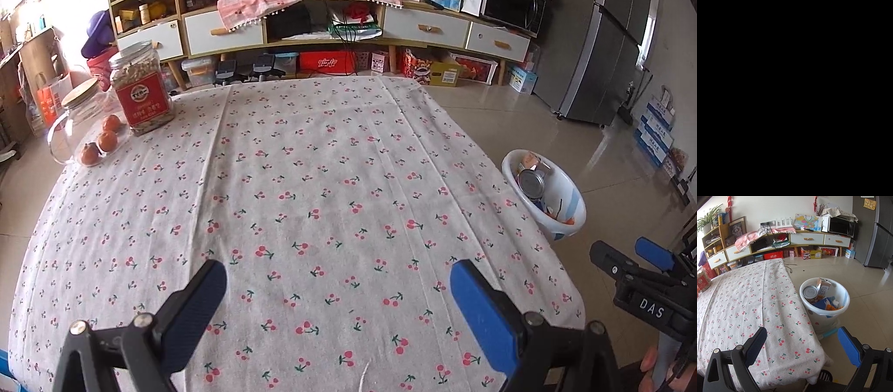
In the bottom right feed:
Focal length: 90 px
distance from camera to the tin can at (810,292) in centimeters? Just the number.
30.9

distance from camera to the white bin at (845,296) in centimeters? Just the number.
31.6

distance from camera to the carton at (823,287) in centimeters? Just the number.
35.9

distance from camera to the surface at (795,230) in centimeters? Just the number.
105.2

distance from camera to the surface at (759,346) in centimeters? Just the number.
8.2

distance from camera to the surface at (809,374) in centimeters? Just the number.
13.4

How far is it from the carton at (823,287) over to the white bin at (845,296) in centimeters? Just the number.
9.7

